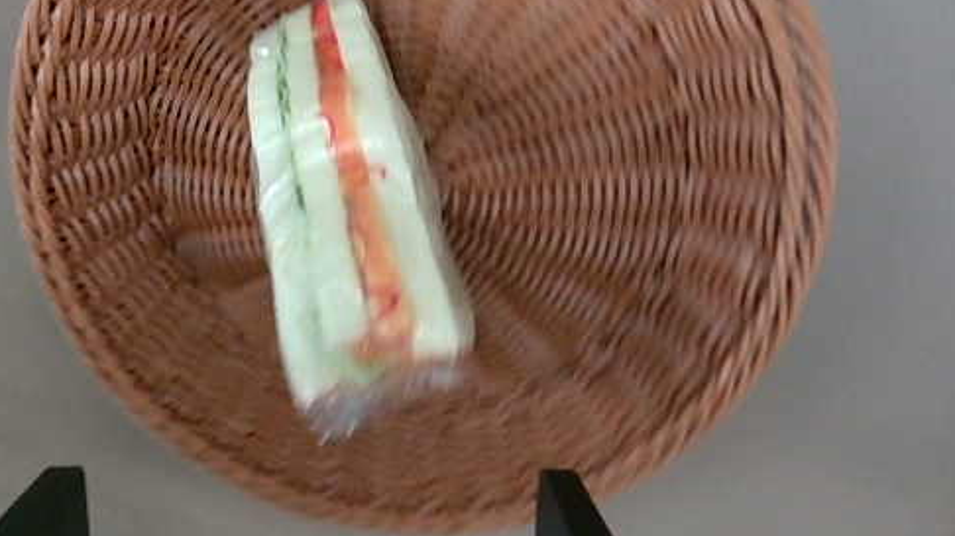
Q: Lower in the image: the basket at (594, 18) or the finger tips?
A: the finger tips
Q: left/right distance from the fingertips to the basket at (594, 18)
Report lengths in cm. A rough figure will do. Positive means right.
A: 9
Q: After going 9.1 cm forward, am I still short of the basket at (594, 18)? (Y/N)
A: Y
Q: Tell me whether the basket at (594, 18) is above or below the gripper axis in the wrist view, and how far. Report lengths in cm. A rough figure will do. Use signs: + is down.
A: -11
